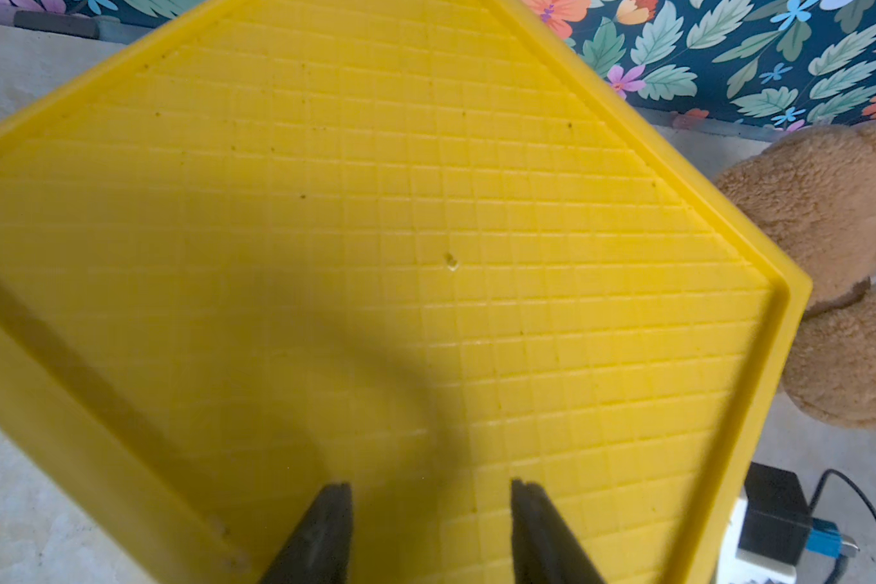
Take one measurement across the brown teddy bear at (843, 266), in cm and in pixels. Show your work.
Physical span ≈ 22.9 cm
Edges: (827, 127), (863, 427)
Span in pixels = sqrt((863 - 827)^2 + (427 - 127)^2) = 302 px
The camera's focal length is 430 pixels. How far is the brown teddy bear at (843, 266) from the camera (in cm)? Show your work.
Depth = focal length * physical span / span in pixels = 430 * 22.9 / 302 = 32.6 cm
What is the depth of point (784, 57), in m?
0.456
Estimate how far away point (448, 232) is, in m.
0.128
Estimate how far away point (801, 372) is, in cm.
36.1
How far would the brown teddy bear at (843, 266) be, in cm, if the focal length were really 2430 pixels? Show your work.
Depth = focal length * physical span / span in pixels = 2430 * 22.9 / 302 = 184.3 cm
